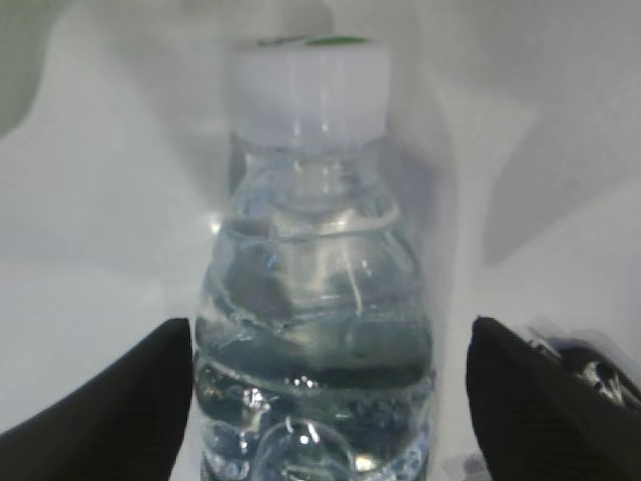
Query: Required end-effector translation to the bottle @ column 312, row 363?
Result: 0.2 inches left, 0.3 inches down, 0.2 inches forward
